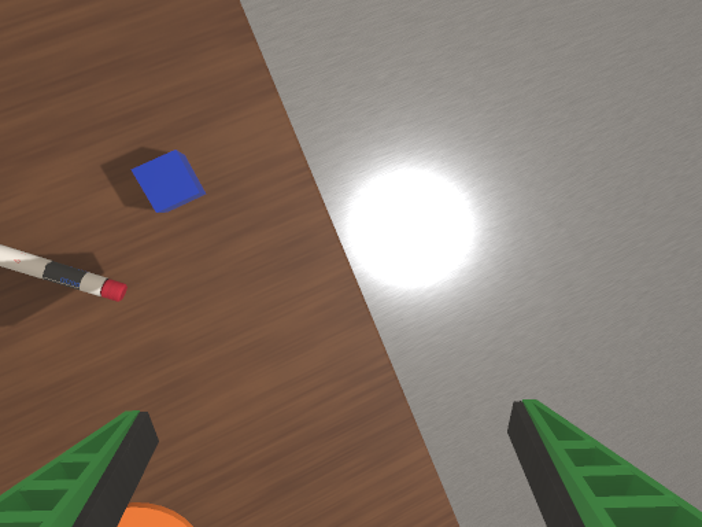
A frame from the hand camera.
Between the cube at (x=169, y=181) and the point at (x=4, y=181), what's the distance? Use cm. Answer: 8.7 cm.
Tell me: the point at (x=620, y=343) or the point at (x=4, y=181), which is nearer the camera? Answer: The point at (x=4, y=181).
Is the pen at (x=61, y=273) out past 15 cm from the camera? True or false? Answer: True.
